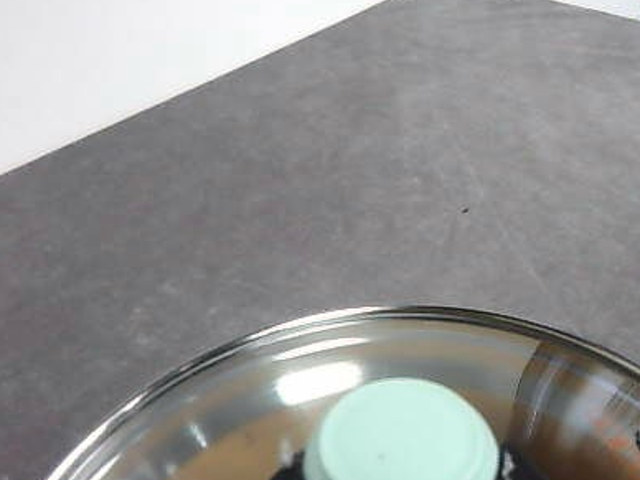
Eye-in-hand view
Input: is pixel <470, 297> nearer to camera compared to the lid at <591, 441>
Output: Nope.
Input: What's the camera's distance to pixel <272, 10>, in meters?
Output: Around 0.714 meters.
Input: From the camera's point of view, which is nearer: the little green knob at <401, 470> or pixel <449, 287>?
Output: Pretty sure it's the little green knob at <401, 470>.
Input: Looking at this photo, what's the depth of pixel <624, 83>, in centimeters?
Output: Around 62.8 centimeters.
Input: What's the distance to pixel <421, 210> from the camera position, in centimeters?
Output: Looks like 50.0 centimeters.
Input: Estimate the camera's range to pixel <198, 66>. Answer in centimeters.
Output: It's 67.4 centimeters away.
